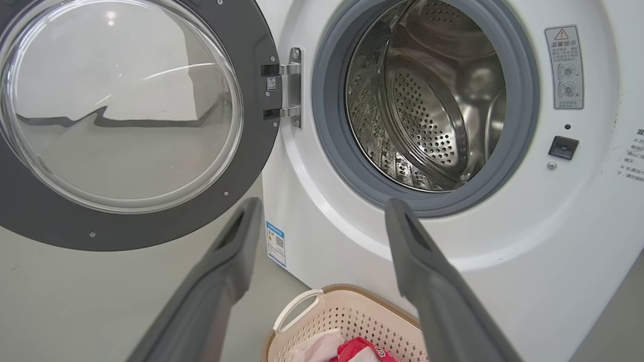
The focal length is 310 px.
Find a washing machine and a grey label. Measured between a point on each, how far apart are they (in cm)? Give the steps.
Washing machine: pixel (460, 69), depth ≈ 68.6 cm
Grey label: pixel (562, 36), depth ≈ 29.4 cm
Difference across the image ≈ 11.3 cm
Depth difference = 68.6 - 29.4 = 39.2 cm
Total distance = sqrt(difference across the image^2 + depth difference^2) = sqrt(11.3^2 + 39.2^2) = 40.8 cm
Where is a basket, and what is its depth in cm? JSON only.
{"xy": [347, 308], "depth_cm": 55.3}
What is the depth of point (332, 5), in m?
0.46
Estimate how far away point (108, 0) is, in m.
0.35
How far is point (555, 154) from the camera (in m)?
0.33
